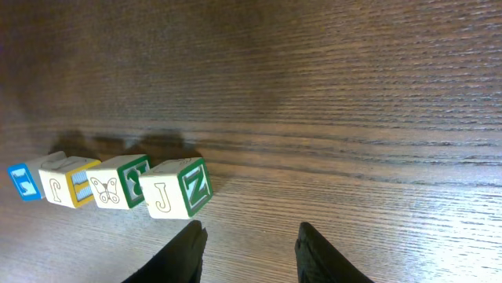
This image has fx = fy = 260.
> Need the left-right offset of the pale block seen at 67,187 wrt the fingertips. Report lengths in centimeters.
left: 13.3
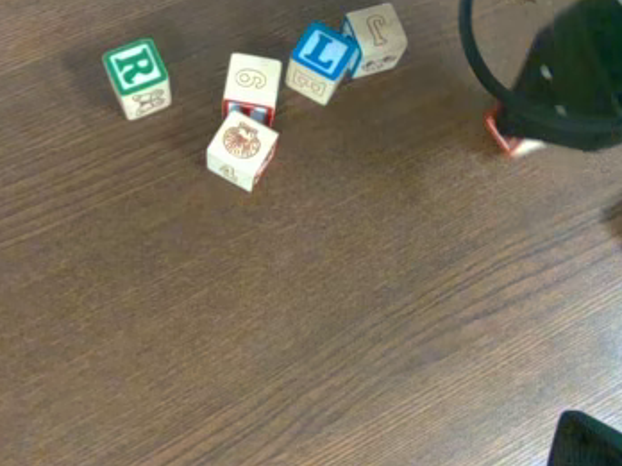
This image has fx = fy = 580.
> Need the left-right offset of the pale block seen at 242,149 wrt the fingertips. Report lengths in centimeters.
left: 1.5
